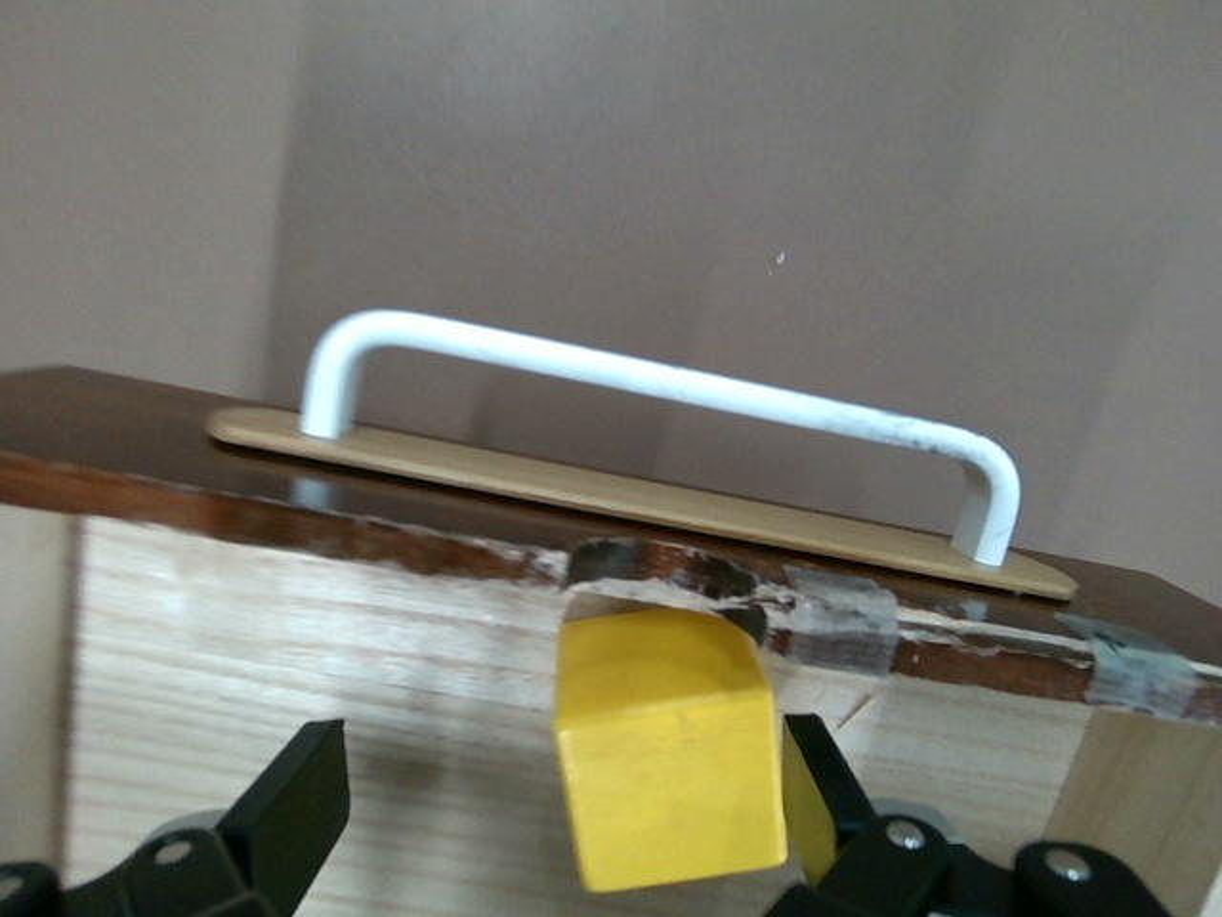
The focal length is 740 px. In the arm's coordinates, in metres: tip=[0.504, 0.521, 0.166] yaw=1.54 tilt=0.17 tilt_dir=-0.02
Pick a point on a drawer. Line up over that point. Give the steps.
Drawer: pixel (289, 633)
Where the gripper would land: (567, 730)
Gap right in the image ≈ -0.078 m
Gap up in the image ≈ 0.002 m
Image right, in the arm's axes = (cos(yaw), sin(yaw)) = (cos(1.54), sin(1.54)) = (0.031, 1.000)
Image up, in the arm's axes = (-sin(yaw), cos(yaw)) = (-1.000, 0.031)
Move = gap right · image right + gap up · image up = -0.078 · (0.031, 1.000) + 0.002 · (-1.000, 0.031) = (-0.004, -0.078) m
Goal = tip + move = (0.504, 0.521) + (-0.004, -0.078) = (0.500, 0.443) m
Distance to move = √((-0.004)² + (-0.078)²) = 0.078 m
Lined up to begin with (within 0.02 m)? 0.078 ≥ 0.02, so no
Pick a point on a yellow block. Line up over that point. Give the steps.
Yellow block: pixel (669, 747)
Where the gripper would land: (567, 730)
Gap right in the image ≈ 0.022 m
Gap up in the image ≈ 0.005 m (as if seen from straight overhead; perspective puts the point's pixel below the landing spot)
Image right, in the arm's axes = (cos(yaw), sin(yaw)) = (cos(1.54), sin(1.54)) = (0.031, 1.000)
Image up, in the arm's axes = (-sin(yaw), cos(yaw)) = (-1.000, 0.031)
Move = gap right · image right + gap up · image up = 0.022 · (0.031, 1.000) + 0.005 · (-1.000, 0.031) = (-0.004, 0.022) m
Goal = tip + move = (0.504, 0.521) + (-0.004, 0.022) = (0.500, 0.543) m
Distance to move = √((-0.004)² + 0.022²) = 0.022 m
Lined up to begin with (within 0.02 m)? 0.022 ≥ 0.02, so no
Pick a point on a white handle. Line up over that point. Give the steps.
White handle: pixel (650, 373)
Where the gripper would land: (567, 730)
Gap right in the image ≈ 0.020 m
Gap up in the image ≈ 0.077 m
Image right, in the arm's axes = (cos(yaw), sin(yaw)) = (cos(1.54), sin(1.54)) = (0.031, 1.000)
Image up, in the arm's axes = (-sin(yaw), cos(yaw)) = (-1.000, 0.031)
Move = gap right · image right + gap up · image up = 0.020 · (0.031, 1.000) + 0.077 · (-1.000, 0.031) = (-0.076, 0.022) m
Goal = tip + move = (0.504, 0.521) + (-0.076, 0.022) = (0.428, 0.543) m
Distance to move = √((-0.076)² + 0.022²) = 0.079 m
Lined up to begin with (within 0.02 m)? 0.079 ≥ 0.02, so no
